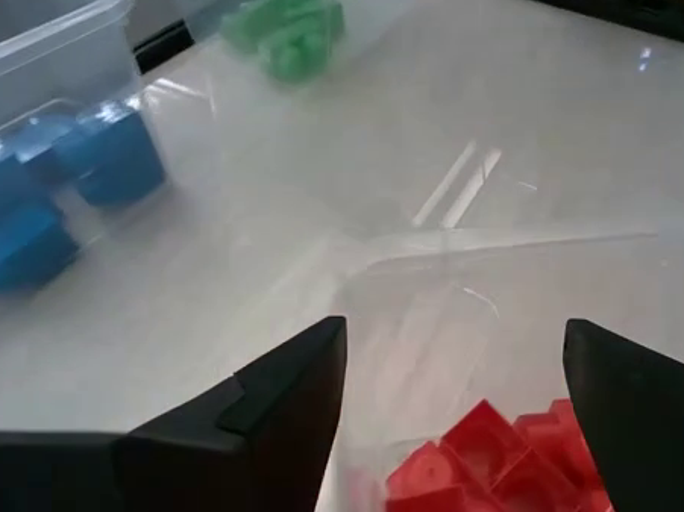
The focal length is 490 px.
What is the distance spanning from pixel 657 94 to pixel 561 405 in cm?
38.1

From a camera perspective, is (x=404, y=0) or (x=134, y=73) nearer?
(x=134, y=73)

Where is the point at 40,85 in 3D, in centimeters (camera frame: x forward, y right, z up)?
(29.2, -16.7, 9.5)

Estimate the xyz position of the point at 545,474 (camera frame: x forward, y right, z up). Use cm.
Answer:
(20.6, 8.9, -9.7)

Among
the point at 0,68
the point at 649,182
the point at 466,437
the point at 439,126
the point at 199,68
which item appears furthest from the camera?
the point at 199,68

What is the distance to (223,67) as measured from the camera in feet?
1.721

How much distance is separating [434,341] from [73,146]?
275 mm

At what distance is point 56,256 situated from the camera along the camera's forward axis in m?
0.368

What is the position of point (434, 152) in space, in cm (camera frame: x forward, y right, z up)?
(42.5, 8.2, 9.1)

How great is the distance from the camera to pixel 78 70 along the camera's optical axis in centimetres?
30.6

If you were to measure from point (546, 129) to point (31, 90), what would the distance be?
0.389 meters

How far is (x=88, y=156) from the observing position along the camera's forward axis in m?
0.362

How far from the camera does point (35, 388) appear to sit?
31.8cm

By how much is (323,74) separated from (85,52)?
25.2 cm

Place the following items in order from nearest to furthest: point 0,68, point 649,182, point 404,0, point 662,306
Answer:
1. point 0,68
2. point 662,306
3. point 649,182
4. point 404,0

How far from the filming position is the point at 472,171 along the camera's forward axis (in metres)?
0.407

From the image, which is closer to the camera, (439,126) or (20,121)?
(20,121)

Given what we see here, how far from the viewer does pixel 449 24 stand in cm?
55.9

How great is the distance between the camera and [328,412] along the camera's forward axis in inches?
3.61

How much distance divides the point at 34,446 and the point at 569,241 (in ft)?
1.223

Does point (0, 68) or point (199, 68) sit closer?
point (0, 68)

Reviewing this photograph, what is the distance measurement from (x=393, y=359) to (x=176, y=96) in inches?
13.77

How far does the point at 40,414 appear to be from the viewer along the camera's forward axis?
0.307 metres
